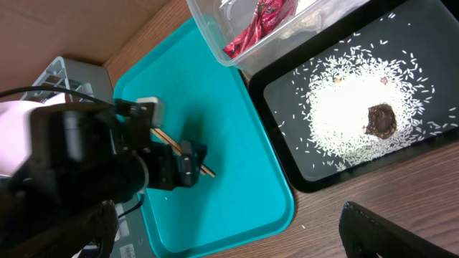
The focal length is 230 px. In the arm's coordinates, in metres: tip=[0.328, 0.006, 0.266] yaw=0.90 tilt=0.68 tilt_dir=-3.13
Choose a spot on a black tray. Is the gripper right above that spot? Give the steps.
Black tray: pixel (437, 47)
Where the gripper would land: (314, 166)
Gap right in the image: about 0.145 m
Gap up in the image: about 0.149 m
Image right, in the arm's axes = (cos(yaw), sin(yaw)) = (cos(0.90), sin(0.90)) = (0.622, 0.783)
Image up, in the arm's axes = (-sin(yaw), cos(yaw)) = (-0.783, 0.622)
Move = gap right * image right + gap up * image up = 0.145 * (0.622, 0.783) + 0.149 * (-0.783, 0.622) = (-0.026, 0.206) m
Target = tip + move = (0.328, 0.006) + (-0.026, 0.206) = (0.302, 0.212) m
Distance to move = sqrt((-0.026)^2 + 0.206^2) = 0.208 m
Lined up (within 0.02 m)? 0.208 >= 0.02, so no
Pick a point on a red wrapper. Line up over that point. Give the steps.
Red wrapper: pixel (271, 16)
Where the gripper would land: (314, 166)
Gap right in the image: about -0.044 m
Gap up in the image: about 0.208 m
Image right, in the arm's axes = (cos(yaw), sin(yaw)) = (cos(0.90), sin(0.90)) = (0.622, 0.783)
Image up, in the arm's axes = (-sin(yaw), cos(yaw)) = (-0.783, 0.622)
Move = gap right * image right + gap up * image up = -0.044 * (0.622, 0.783) + 0.208 * (-0.783, 0.622) = (-0.190, 0.095) m
Target = tip + move = (0.328, 0.006) + (-0.190, 0.095) = (0.138, 0.101) m
Distance to move = sqrt((-0.190)^2 + 0.095^2) = 0.212 m
Already lined up (within 0.02 m)? 0.212 >= 0.02, so no
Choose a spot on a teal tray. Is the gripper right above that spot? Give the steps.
Teal tray: pixel (204, 218)
Where the gripper would land: (314, 166)
Gap right in the image: about -0.187 m
Gap up in the image: about -0.102 m
Image right, in the arm's axes = (cos(yaw), sin(yaw)) = (cos(0.90), sin(0.90)) = (0.622, 0.783)
Image up, in the arm's axes = (-sin(yaw), cos(yaw)) = (-0.783, 0.622)
Move = gap right * image right + gap up * image up = -0.187 * (0.622, 0.783) + (-0.102) * (-0.783, 0.622) = (-0.036, -0.210) m
Target = tip + move = (0.328, 0.006) + (-0.036, -0.210) = (0.292, -0.204) m
Distance to move = sqrt((-0.036)^2 + (-0.210)^2) = 0.213 m
Lined up (within 0.02 m)? 0.213 >= 0.02, so no
